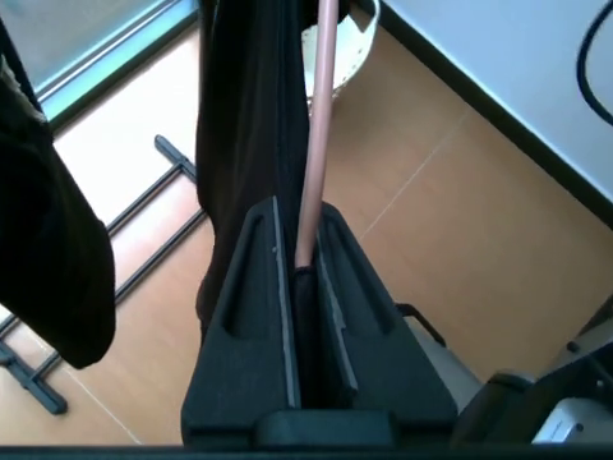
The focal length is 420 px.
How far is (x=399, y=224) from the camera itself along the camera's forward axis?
57.09 inches

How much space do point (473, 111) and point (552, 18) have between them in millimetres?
401

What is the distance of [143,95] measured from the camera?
133.3 centimetres

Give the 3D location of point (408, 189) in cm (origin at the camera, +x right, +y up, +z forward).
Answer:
(34.9, 14.1, 149.1)

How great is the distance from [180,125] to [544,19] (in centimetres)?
116.6

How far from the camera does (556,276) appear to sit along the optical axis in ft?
5.085

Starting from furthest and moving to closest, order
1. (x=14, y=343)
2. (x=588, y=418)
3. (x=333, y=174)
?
(x=333, y=174) → (x=14, y=343) → (x=588, y=418)

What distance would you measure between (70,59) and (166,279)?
0.764m

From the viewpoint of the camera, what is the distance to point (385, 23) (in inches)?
64.01

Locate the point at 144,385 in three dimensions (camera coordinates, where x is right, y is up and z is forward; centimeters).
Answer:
(-46.0, -44.1, 112.6)

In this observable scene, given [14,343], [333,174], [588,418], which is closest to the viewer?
[588,418]

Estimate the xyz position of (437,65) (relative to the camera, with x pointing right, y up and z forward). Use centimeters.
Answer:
(49.0, 62.4, 162.3)

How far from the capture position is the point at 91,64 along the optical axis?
1.256 metres

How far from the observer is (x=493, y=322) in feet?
4.740

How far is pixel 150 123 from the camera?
1316mm

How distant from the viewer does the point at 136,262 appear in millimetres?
1194

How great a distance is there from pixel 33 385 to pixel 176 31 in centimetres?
120.5

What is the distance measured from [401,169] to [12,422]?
4.685 ft

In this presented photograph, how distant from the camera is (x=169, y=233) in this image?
124.0 cm

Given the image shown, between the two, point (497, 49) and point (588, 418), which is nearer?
point (588, 418)

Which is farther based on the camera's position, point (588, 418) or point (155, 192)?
point (155, 192)

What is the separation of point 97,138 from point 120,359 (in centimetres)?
69.3

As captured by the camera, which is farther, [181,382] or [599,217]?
[599,217]
